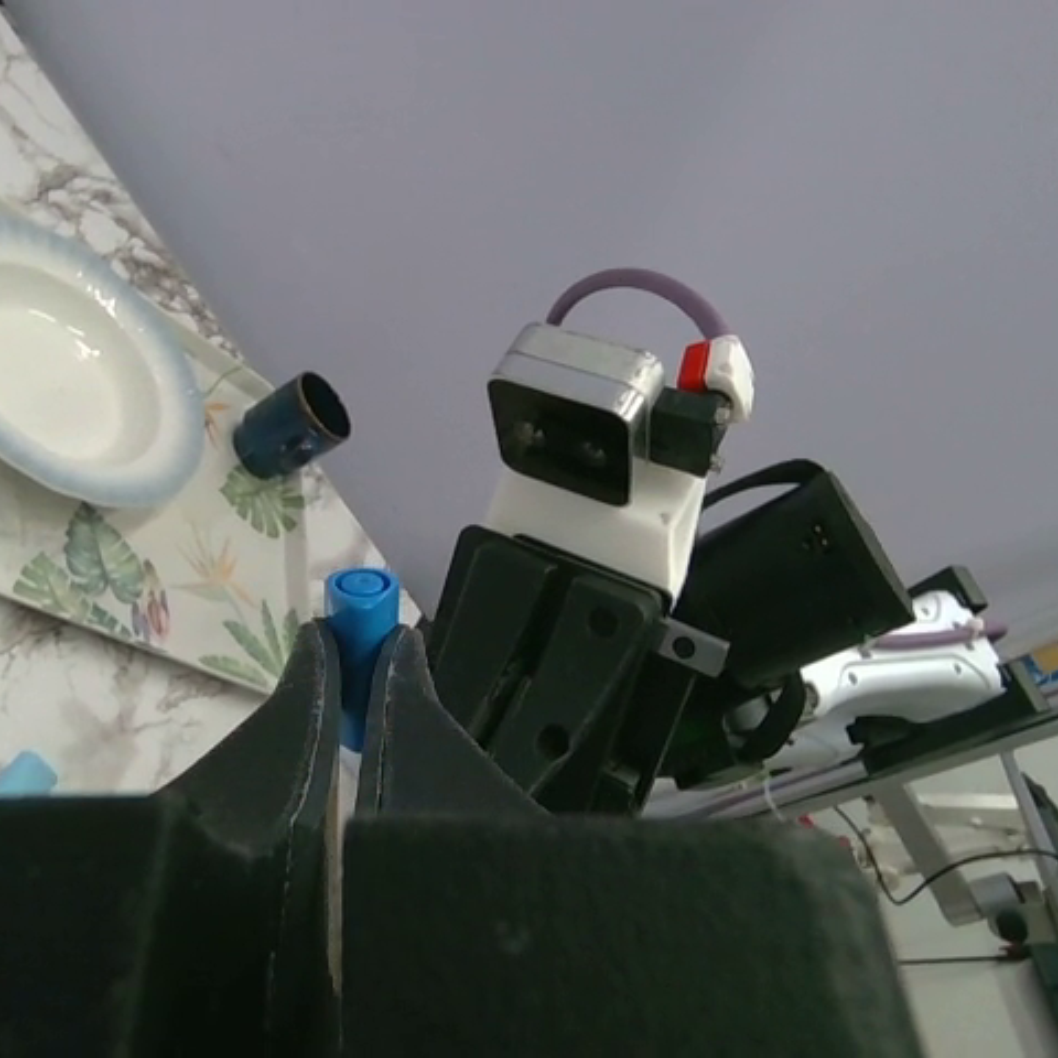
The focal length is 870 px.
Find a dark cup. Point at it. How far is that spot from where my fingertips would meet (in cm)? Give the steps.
Where the fingertips would meet: at (367, 648), depth ≈ 14.9 cm
Dark cup: at (298, 424), depth ≈ 66.9 cm
Forward = object depth − fingertip depth = 66.9 − 14.9 = 52.0 cm
Right of the fingertips ≈ -7.6 cm
Down from the fingertips ≈ -10.8 cm
Straight-line distance = √(forward² + right² + down²) = √(52.0² + (-7.6)² + (-10.8)²) = 53.7 cm
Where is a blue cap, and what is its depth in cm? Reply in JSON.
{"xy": [362, 596], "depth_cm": 13.9}
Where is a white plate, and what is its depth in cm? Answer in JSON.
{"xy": [42, 351], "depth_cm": 55.7}
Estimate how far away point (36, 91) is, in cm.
72.3
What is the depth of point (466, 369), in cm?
79.6
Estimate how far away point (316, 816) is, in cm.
7.5
